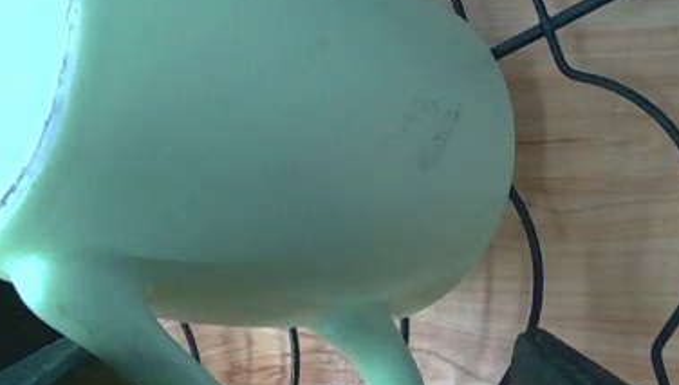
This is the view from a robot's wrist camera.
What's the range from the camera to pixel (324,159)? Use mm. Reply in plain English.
In camera coordinates, pixel (324,159) has a depth of 119 millimeters.

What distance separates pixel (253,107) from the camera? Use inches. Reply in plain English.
The range from the camera to pixel (253,107) is 4.4 inches.

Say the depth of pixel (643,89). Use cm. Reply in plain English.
The camera is separated from pixel (643,89) by 18.2 centimeters.

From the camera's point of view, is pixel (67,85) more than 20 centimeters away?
No

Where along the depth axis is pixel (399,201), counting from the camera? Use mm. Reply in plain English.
Looking through the camera, pixel (399,201) is about 129 millimeters away.

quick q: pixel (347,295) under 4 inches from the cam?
No

